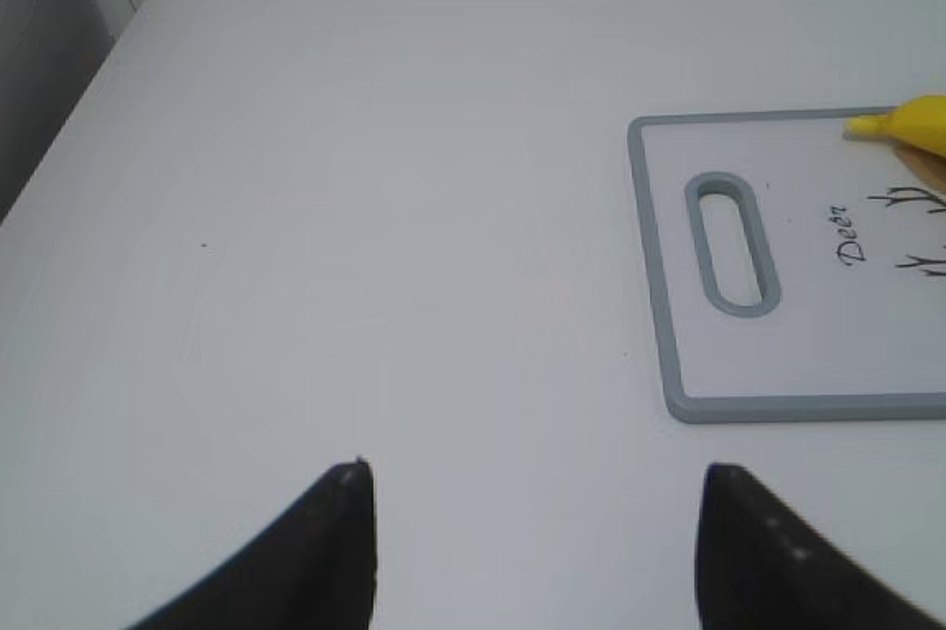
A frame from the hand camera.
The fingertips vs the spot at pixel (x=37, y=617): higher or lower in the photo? The fingertips are higher in the photo.
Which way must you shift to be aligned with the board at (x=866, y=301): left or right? I'm going with right.
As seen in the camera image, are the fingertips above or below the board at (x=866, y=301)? In the camera image, the fingertips are below the board at (x=866, y=301).
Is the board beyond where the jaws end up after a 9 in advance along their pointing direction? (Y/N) Y
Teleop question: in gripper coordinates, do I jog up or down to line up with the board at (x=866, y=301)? The gripper should go down.
